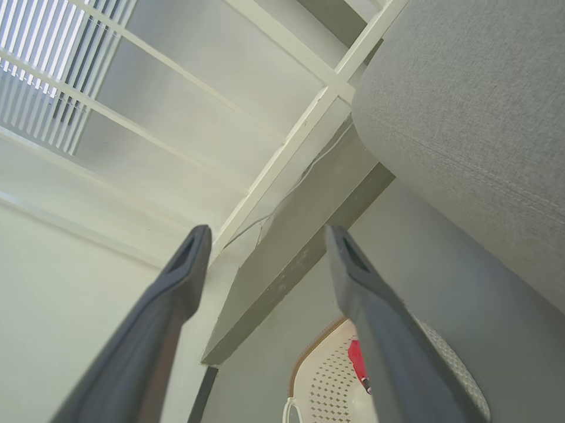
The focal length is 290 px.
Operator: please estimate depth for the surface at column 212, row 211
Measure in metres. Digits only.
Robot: 1.134
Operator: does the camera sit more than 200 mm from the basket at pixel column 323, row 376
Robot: Yes.
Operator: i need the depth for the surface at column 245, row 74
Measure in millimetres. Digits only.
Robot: 928
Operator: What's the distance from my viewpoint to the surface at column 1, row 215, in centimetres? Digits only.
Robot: 78.4
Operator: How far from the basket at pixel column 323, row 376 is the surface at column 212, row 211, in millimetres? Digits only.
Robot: 752
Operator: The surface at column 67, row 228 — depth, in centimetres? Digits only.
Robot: 85.8
